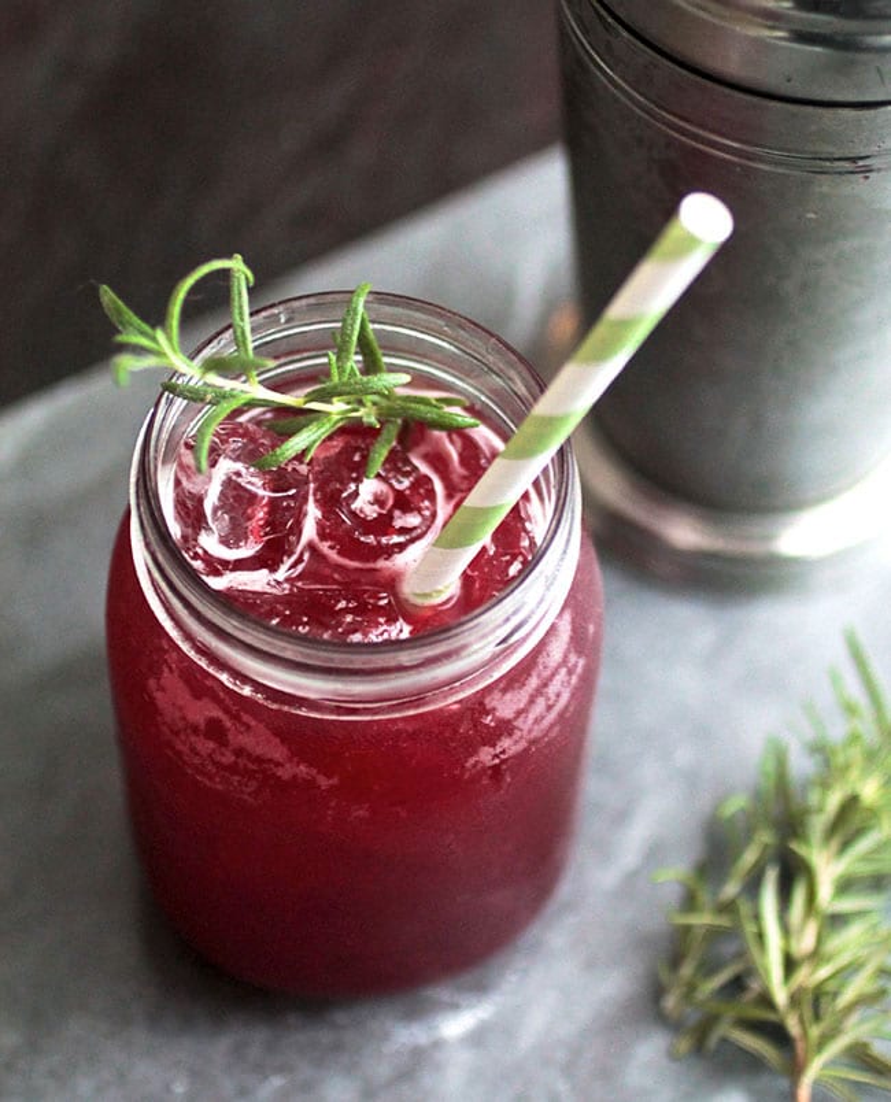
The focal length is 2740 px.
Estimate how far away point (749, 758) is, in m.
0.55
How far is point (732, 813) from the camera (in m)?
0.54
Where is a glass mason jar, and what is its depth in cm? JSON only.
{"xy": [354, 732], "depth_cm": 44.0}
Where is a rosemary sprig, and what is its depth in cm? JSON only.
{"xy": [250, 388], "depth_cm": 44.1}
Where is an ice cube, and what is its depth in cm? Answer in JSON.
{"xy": [240, 507], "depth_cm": 45.6}
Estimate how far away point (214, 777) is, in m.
0.45
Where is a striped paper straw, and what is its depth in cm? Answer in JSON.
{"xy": [576, 389], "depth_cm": 40.1}
